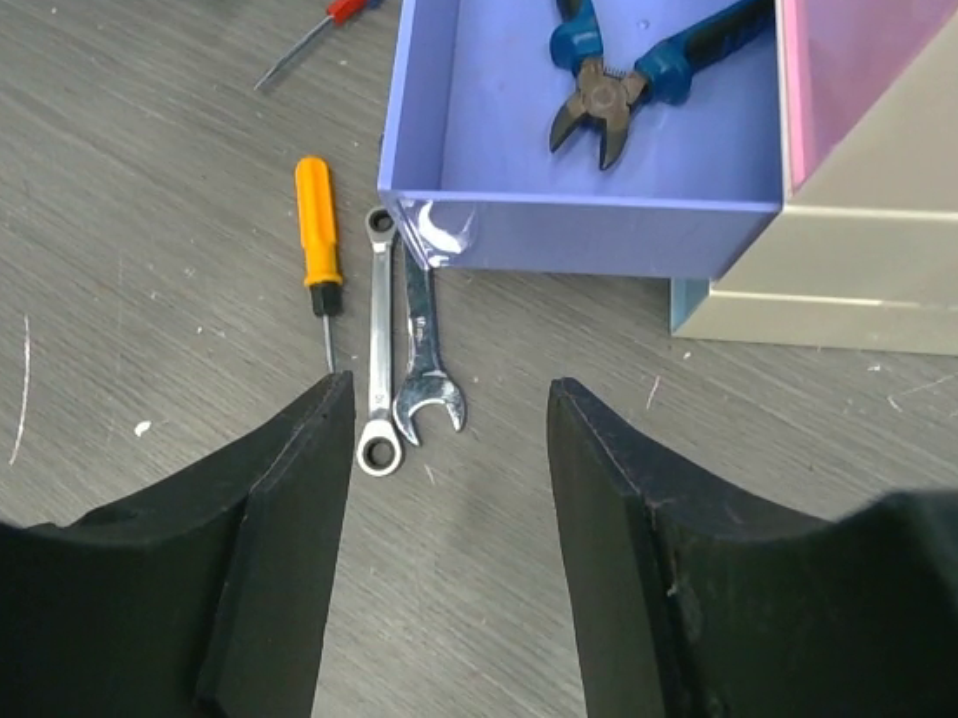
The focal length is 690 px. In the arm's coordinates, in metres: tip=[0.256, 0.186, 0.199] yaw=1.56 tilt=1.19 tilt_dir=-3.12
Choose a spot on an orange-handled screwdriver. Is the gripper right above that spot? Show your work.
Orange-handled screwdriver: at (315, 223)
Where the gripper would land: (494, 466)
Error right in the picture ~ -0.088 m
Error up in the picture ~ 0.121 m
Picture right, in the arm's axes = (cos(yaw), sin(yaw)) = (cos(1.56), sin(1.56)) = (0.011, 1.000)
Picture up, in the arm's axes = (-sin(yaw), cos(yaw)) = (-1.000, 0.011)
Move = error right * picture right + error up * picture up = -0.088 * (0.011, 1.000) + 0.121 * (-1.000, 0.011) = (-0.122, -0.087) m
Goal = tip + move = (0.256, 0.186) + (-0.122, -0.087) = (0.134, 0.099) m
Length of the move = sqrt((-0.122)**2 + (-0.087)**2) = 0.150 m
Lined up (within 0.02 m)? 0.150 >= 0.02, so no
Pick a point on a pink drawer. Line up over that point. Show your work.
Pink drawer: at (859, 40)
Where the gripper would land: (494, 466)
Error right in the picture ~ 0.089 m
Error up in the picture ~ 0.067 m
Picture right, in the arm's axes = (cos(yaw), sin(yaw)) = (cos(1.56), sin(1.56)) = (0.011, 1.000)
Picture up, in the arm's axes = (-sin(yaw), cos(yaw)) = (-1.000, 0.011)
Move = error right * picture right + error up * picture up = 0.089 * (0.011, 1.000) + 0.067 * (-1.000, 0.011) = (-0.066, 0.090) m
Goal = tip + move = (0.256, 0.186) + (-0.066, 0.090) = (0.190, 0.276) m
Length of the move = sqrt((-0.066)**2 + 0.090**2) = 0.112 m
Lined up before the move (within 0.02 m)? 0.112 >= 0.02, so no
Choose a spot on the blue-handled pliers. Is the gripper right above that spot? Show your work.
Blue-handled pliers: at (666, 72)
Where the gripper would land: (494, 466)
Error right in the picture ~ 0.073 m
Error up in the picture ~ 0.133 m
Picture right, in the arm's axes = (cos(yaw), sin(yaw)) = (cos(1.56), sin(1.56)) = (0.011, 1.000)
Picture up, in the arm's axes = (-sin(yaw), cos(yaw)) = (-1.000, 0.011)
Move = error right * picture right + error up * picture up = 0.073 * (0.011, 1.000) + 0.133 * (-1.000, 0.011) = (-0.132, 0.074) m
Goal = tip + move = (0.256, 0.186) + (-0.132, 0.074) = (0.124, 0.260) m
Length of the move = sqrt((-0.132)**2 + 0.074**2) = 0.151 m
Lined up (within 0.02 m)? 0.151 >= 0.02, so no
